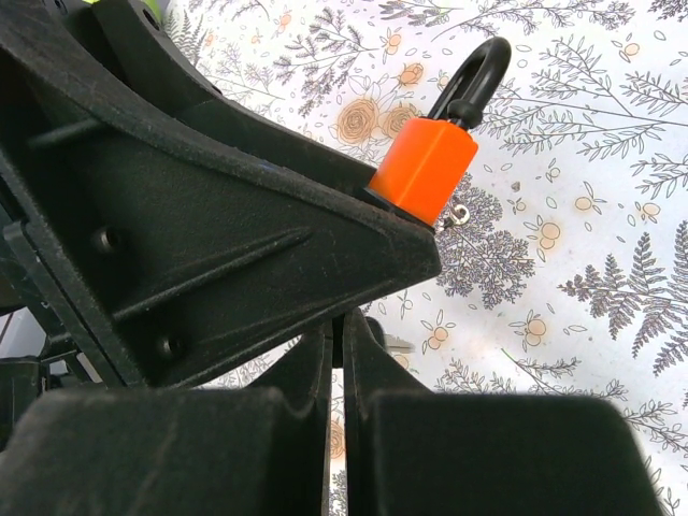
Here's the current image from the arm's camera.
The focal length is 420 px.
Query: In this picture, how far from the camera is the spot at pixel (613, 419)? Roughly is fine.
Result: ~3 centimetres.
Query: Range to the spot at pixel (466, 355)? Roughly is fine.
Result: ~28 centimetres.
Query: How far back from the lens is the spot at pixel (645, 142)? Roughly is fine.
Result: ~24 centimetres.
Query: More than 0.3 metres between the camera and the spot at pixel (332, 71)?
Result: Yep.
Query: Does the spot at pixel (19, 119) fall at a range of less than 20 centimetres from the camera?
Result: Yep.
